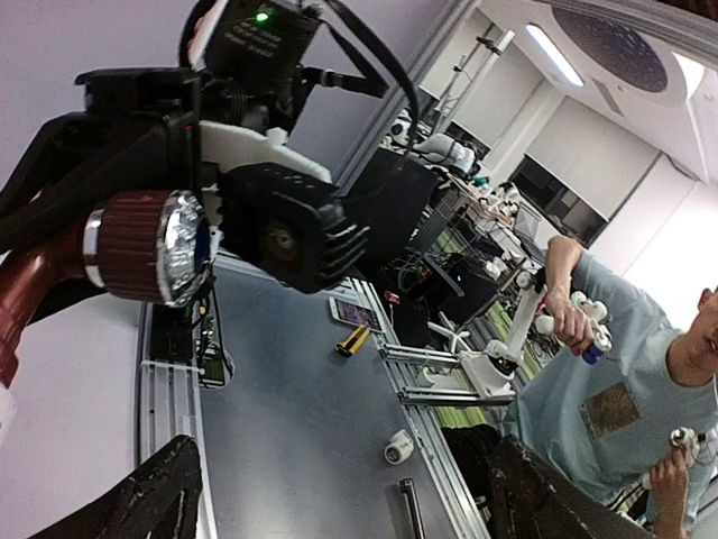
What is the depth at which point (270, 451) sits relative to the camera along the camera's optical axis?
51.6 cm

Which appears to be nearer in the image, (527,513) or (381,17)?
(527,513)

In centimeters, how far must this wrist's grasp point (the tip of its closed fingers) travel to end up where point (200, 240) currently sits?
7.7

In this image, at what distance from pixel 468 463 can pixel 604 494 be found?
382mm

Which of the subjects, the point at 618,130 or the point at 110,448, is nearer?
the point at 110,448

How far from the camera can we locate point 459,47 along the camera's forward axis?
310.2 cm

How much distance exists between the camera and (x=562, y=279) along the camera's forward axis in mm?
693

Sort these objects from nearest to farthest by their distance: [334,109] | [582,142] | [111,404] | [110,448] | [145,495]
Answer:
1. [145,495]
2. [110,448]
3. [111,404]
4. [334,109]
5. [582,142]

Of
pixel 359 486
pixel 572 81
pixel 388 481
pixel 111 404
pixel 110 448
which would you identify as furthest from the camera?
pixel 572 81

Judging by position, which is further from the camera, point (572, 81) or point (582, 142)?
point (582, 142)

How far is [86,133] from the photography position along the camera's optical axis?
122mm

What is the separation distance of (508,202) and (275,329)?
238.4 centimetres

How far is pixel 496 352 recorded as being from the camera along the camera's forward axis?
35.17 inches

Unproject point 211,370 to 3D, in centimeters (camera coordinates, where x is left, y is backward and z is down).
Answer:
(22.1, -57.0, 17.1)

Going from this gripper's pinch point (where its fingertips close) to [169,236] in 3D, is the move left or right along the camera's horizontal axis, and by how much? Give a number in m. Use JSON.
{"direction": "left", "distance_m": 0.050}

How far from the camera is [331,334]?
80.8 cm

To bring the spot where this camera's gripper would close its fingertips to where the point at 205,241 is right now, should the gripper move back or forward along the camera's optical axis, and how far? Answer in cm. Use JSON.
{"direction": "forward", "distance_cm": 2.4}

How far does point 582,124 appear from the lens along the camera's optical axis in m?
4.27

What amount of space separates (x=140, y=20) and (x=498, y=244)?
334.1cm

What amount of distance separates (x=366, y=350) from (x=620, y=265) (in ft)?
13.96

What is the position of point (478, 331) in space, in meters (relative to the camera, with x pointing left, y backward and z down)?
(-1.082, -3.049, 0.577)

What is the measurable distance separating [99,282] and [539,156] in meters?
5.71

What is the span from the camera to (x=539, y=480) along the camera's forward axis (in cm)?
6.8

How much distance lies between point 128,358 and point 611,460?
3.351 ft

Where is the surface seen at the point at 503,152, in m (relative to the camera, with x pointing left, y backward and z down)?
(-2.205, -5.029, -1.586)

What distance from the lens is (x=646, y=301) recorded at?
703mm

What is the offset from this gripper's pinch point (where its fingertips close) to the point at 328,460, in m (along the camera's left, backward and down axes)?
(0.034, -0.462, 0.264)
